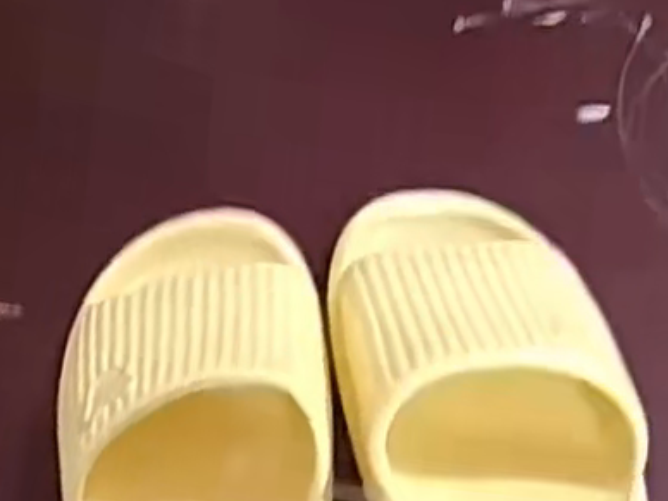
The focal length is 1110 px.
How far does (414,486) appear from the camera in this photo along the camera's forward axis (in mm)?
398

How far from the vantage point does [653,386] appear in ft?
1.52

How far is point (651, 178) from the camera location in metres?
0.52

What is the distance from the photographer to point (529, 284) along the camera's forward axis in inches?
16.60

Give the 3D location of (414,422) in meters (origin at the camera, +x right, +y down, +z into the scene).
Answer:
(0.030, 0.065, 0.412)

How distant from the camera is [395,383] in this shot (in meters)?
0.38

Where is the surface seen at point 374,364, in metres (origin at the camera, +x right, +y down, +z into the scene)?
(0.015, 0.042, 0.397)

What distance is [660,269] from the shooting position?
493 millimetres

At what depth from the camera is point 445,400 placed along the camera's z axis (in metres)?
0.42

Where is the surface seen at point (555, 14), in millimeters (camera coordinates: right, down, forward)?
(114, -120, 590)

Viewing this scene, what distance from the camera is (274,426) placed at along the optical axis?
0.39 m

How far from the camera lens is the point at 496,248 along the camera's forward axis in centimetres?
44.8
